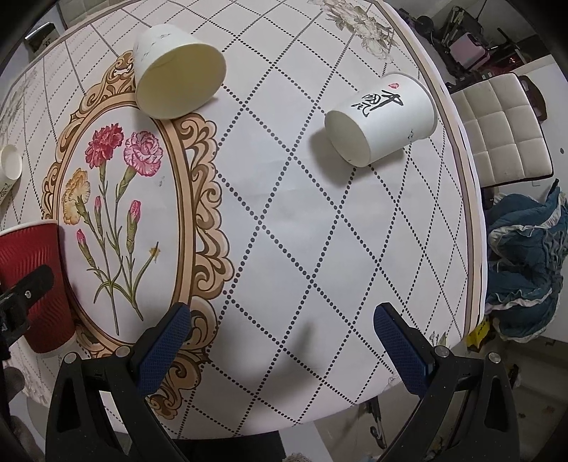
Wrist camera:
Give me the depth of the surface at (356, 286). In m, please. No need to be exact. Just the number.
0.19

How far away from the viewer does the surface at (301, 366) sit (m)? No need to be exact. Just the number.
0.18

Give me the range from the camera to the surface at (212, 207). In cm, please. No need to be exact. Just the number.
16

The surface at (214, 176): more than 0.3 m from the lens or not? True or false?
False

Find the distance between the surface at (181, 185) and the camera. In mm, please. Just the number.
158

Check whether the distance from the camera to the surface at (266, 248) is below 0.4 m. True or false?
True

